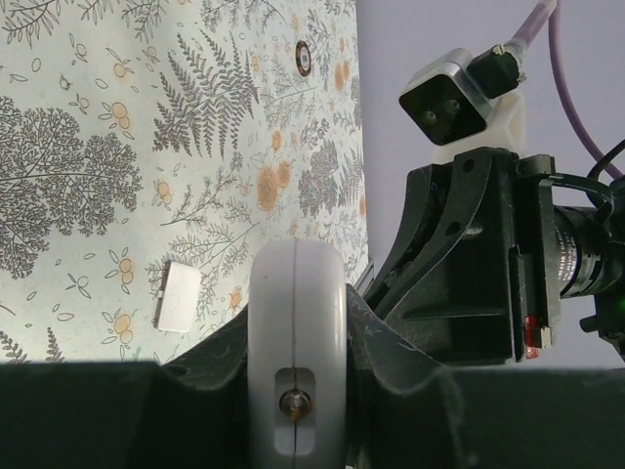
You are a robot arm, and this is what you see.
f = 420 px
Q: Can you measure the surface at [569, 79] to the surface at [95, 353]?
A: It's about 715 millimetres.
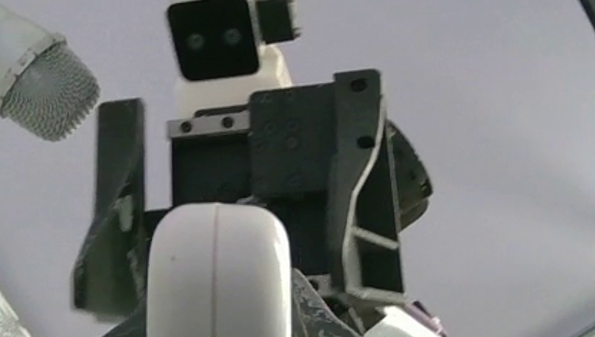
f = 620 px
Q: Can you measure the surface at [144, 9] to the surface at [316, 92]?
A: It's about 661 millimetres.
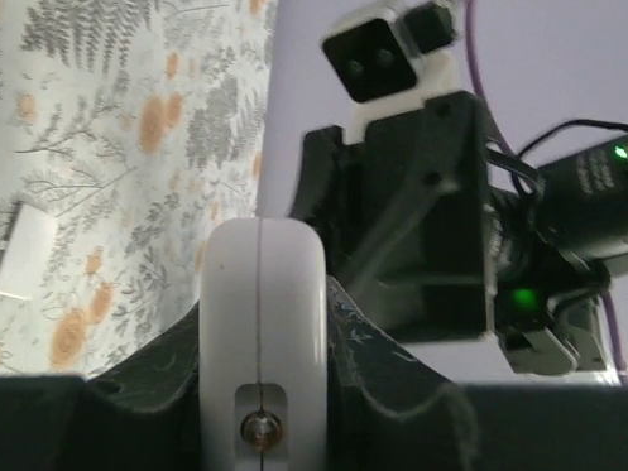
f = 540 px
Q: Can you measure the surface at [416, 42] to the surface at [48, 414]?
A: It's about 254 millimetres.
